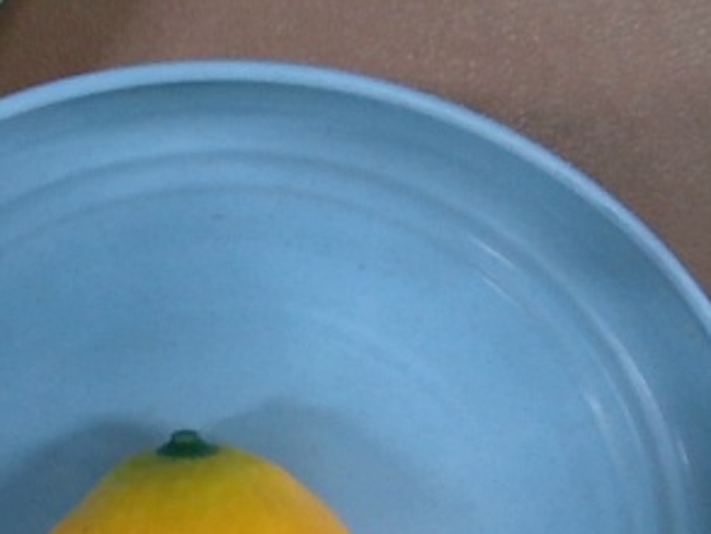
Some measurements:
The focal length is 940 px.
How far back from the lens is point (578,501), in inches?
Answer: 6.6
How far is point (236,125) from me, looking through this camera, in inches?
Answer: 6.0
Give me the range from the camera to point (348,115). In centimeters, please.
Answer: 15.2
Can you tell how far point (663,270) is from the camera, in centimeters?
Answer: 15.8
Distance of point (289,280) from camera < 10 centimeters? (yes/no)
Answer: no
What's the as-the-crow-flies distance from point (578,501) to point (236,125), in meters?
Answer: 0.089
